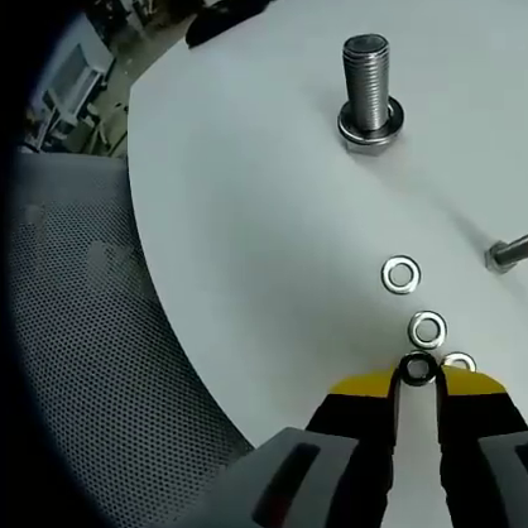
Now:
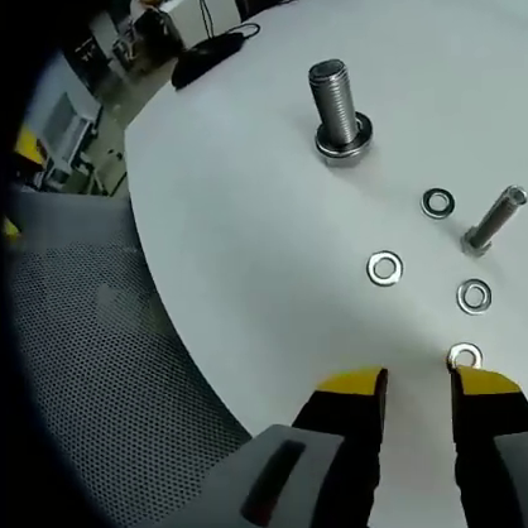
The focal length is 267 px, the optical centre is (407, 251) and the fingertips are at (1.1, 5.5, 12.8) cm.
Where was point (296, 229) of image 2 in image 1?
[307, 219]
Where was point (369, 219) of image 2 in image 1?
[389, 217]
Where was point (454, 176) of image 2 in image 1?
[485, 182]
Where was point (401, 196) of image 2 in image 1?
[426, 196]
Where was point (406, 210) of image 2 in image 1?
[430, 213]
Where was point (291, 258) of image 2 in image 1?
[298, 251]
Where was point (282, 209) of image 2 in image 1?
[293, 194]
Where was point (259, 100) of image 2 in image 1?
[280, 68]
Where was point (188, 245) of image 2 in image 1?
[186, 222]
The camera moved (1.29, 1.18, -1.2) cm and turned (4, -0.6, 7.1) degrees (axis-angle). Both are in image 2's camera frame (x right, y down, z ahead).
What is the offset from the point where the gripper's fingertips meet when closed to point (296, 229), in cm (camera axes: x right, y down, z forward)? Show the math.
Same point in image 1: (307, 219)
Lens distortion: small
Corrected for the turn = (307, 219) rotated by (-4, 0.6, -7.1) degrees = (309, 250)
Disparity in y = 250 − 229 = 21 px
Pixels from centre = 250 − 251 = -1 px
Depth = (focal length × move down − pixels from centre × move ahead) / disparity = (267 × 1.18 − (-1) × (-1.2)) / 21 = (315.06 − 1.2) / 21 = 313.86 / 21 = 14.9 cm
Right of the camera ≈ -6.7 cm
Down from the camera ≈ -1.3 cm
From the fingertips = (right, down, depth) − fingertips = (-6.7, -1.3, 14.9) − (1.1, 5.5, 12.8) = (-7.8, -6.8, 2.1) cm
If I closed now, would that point be between the fingertips? no
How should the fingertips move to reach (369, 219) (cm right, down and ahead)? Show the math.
Same point in image 1: (389, 217)
Lens distortion: small
Corrected for the turn = (389, 217) rotated by (-4, 0.6, -7.1) degrees = (389, 238)
Disparity in x = 389 − 369 = 20 px
Pixels from centre = 389 − 407 = -18 px
Depth = (focal length × move right − pixels from centre × move ahead) / disparity = (267 × 1.29 − (-18) × (-1.2)) / 20 = (344.43 − 21.6) / 20 = 322.83 / 20 = 16.1 cm
Right of the camera = (x − centre x) × depth / focal length = (369 − 407) × 16.1 / 267 = -2.3 cm
Down from the camera = (y − centre y) × depth / focal length = (219 − 251) × 16.1 / 267 = -1.9 cm
From the fingertips = (right, down, depth) − fingertips = (-2.3, -1.9, 16.1) − (1.1, 5.5, 12.8) = (-3.4, -7.4, 3.3) cm
If I closed now, would that point be between the fingertips? no
